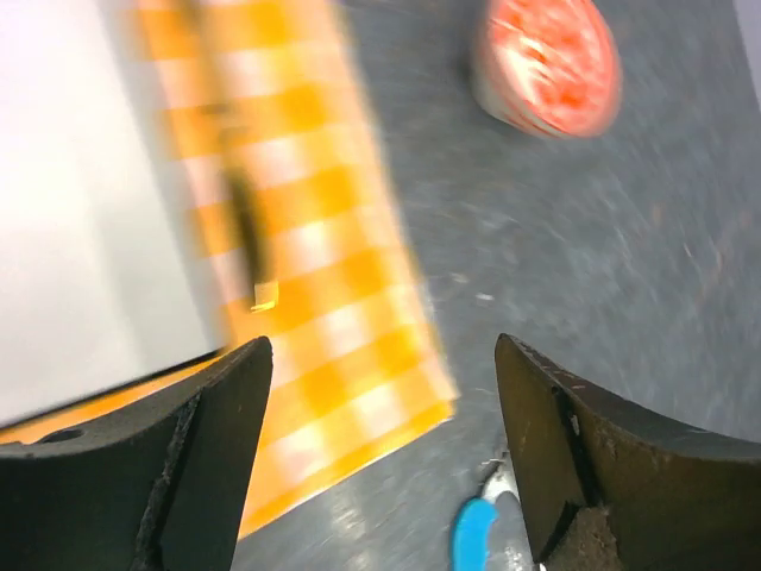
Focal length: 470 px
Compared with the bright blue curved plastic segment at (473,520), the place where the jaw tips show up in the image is higher.
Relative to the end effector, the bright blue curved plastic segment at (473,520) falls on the right.
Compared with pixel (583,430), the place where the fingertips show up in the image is higher.
